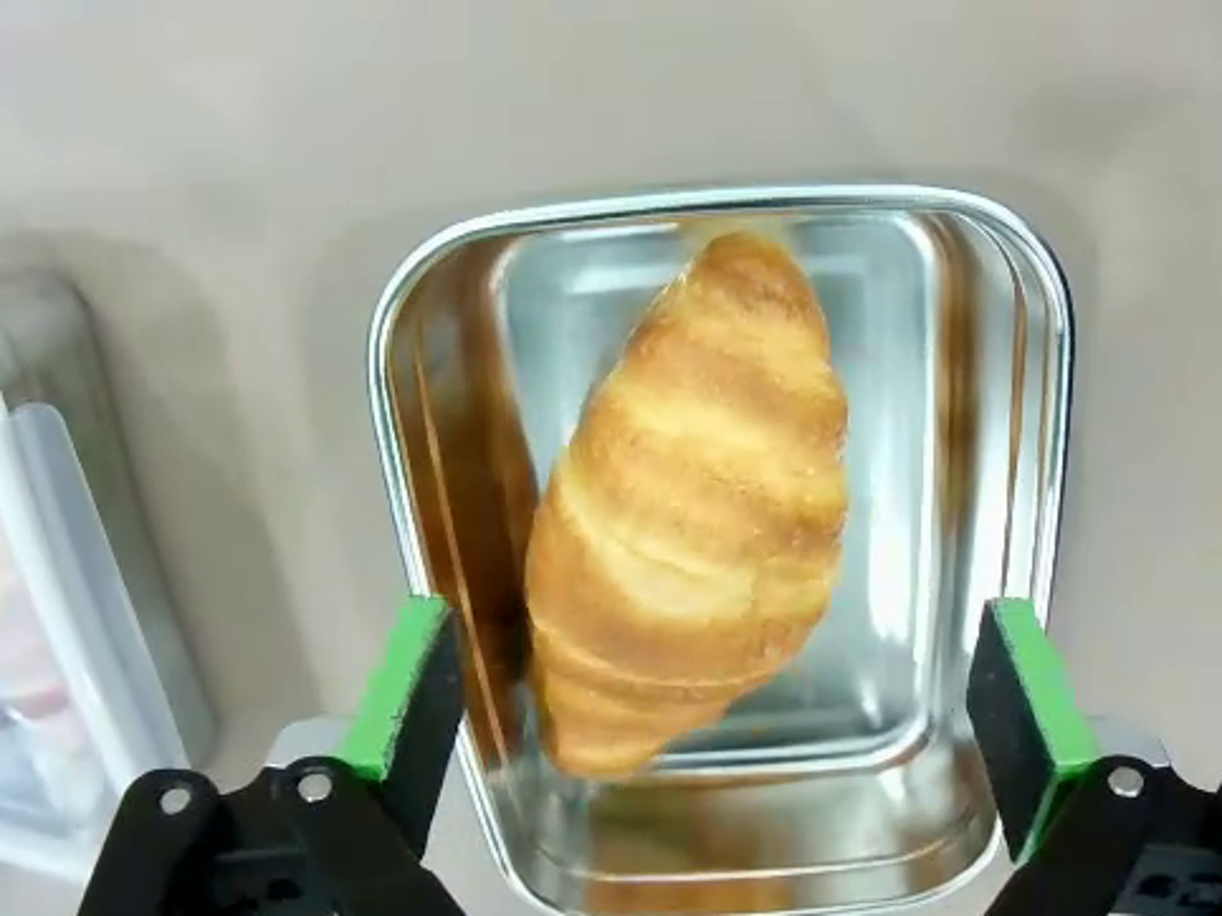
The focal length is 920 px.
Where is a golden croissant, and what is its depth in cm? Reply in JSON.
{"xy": [689, 497], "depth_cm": 17.4}
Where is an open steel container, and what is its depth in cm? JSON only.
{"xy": [1018, 469], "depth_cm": 18.4}
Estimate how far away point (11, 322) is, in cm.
17.2
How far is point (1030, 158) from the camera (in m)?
0.201
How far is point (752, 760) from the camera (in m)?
0.251
